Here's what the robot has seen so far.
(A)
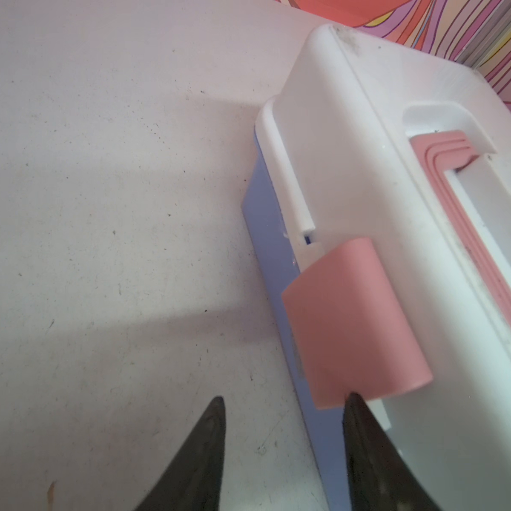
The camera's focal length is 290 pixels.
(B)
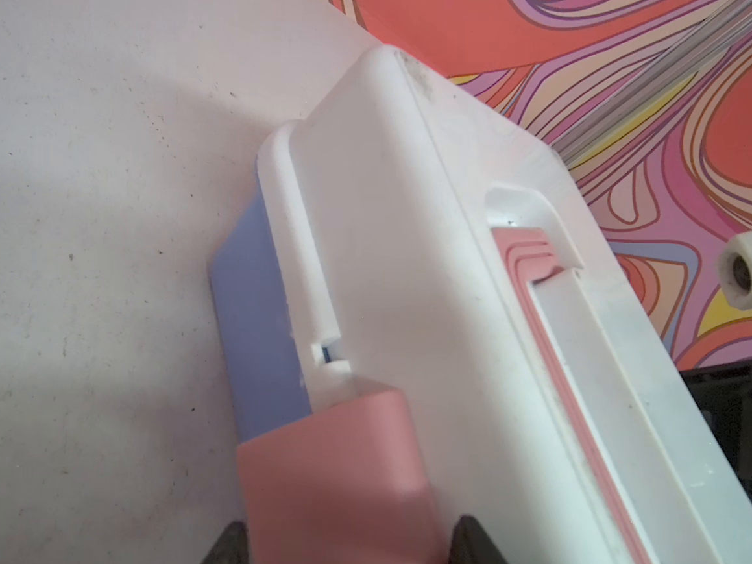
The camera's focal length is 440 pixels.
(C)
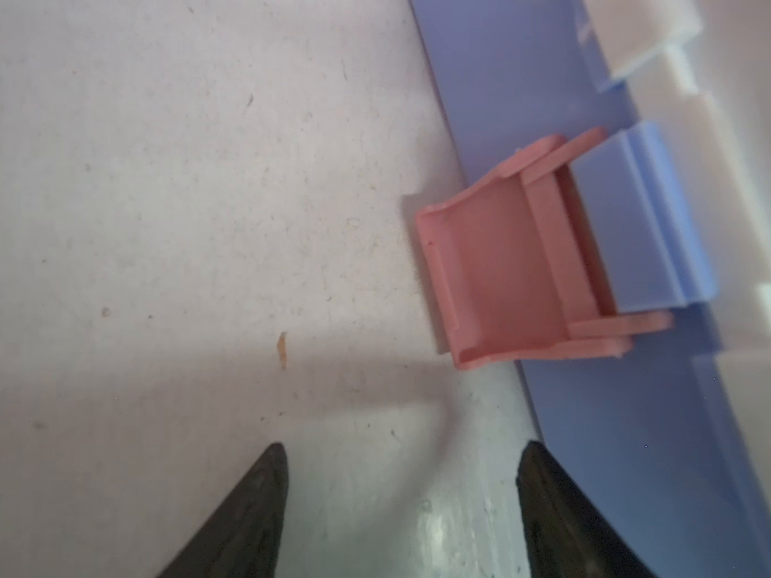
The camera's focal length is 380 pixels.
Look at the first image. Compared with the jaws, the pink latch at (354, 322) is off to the right.
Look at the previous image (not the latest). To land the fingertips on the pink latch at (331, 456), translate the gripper 3 millimetres to the left, 12 millimetres up and 13 millimetres forward.
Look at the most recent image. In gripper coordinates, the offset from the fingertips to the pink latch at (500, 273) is 29 millimetres to the right, 35 millimetres up and 32 millimetres forward.
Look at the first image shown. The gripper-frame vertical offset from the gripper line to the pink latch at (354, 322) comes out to 27 millimetres up.
